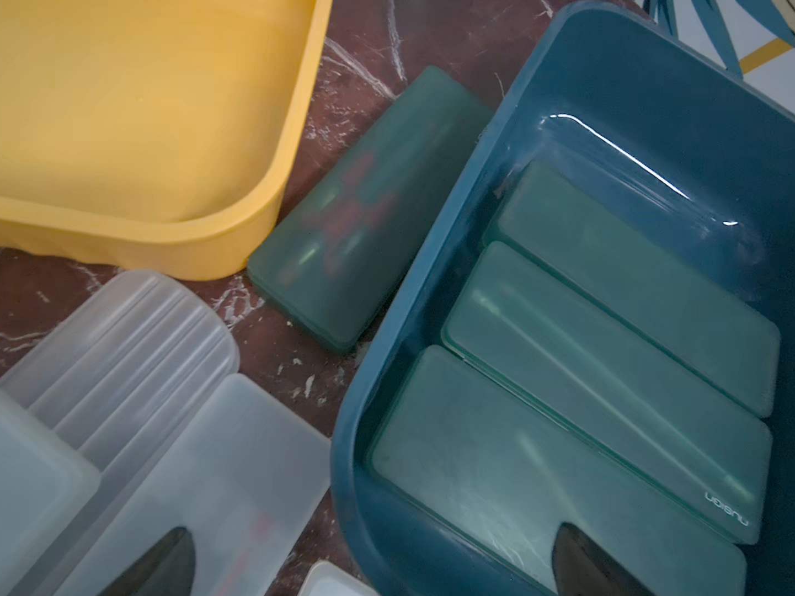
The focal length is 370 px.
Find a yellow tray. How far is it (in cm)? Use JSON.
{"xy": [91, 132], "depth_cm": 22.0}
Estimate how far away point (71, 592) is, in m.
0.14
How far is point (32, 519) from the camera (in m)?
0.13
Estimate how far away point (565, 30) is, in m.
0.24
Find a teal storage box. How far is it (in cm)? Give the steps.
Location: (551, 222)
Edges: (507, 197), (776, 369)
Apparent span = √((776 − 507)² + (369 − 197)²) = 319 px
Physical span ≈ 20.0 cm
Distance = focal length × physical span / apparent span = 370 × 20.0 / 319 = 23.2 cm
